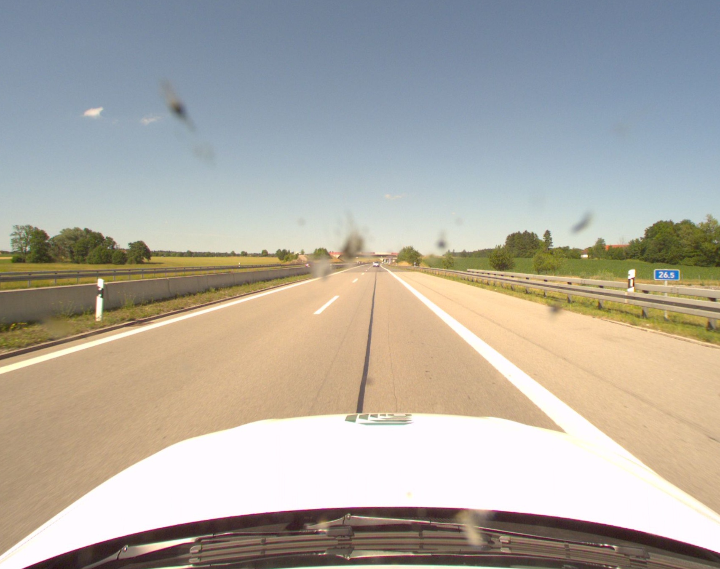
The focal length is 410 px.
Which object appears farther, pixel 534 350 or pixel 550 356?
pixel 534 350

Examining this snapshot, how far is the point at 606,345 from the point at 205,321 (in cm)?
902

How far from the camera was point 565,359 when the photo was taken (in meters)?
6.02

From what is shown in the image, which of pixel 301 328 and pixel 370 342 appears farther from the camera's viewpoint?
pixel 301 328

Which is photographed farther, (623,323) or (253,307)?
(253,307)

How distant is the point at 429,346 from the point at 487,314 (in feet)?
15.0

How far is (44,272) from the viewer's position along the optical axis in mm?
26534

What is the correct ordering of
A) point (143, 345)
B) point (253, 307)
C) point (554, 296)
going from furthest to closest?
point (554, 296) > point (253, 307) > point (143, 345)

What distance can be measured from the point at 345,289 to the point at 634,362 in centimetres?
1734

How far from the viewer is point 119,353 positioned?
7.14 metres

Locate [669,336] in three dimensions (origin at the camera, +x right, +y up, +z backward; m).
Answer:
(5.89, -0.97, -7.65)

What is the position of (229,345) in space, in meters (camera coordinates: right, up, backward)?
(-2.36, -1.08, -7.64)

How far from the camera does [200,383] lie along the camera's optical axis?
17.2 ft

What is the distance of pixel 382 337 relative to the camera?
8097 mm

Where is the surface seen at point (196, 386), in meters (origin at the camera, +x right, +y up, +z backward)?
(-2.01, -1.22, -5.20)

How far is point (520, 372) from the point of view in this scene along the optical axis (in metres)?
5.45

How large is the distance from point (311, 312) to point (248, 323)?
2294 millimetres

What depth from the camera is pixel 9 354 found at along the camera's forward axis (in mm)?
7425

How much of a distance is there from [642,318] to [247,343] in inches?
341

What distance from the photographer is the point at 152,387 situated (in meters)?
5.19

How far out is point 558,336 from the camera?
7.84 m

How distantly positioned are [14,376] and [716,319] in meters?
11.9

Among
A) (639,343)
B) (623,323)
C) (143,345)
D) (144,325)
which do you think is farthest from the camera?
(144,325)
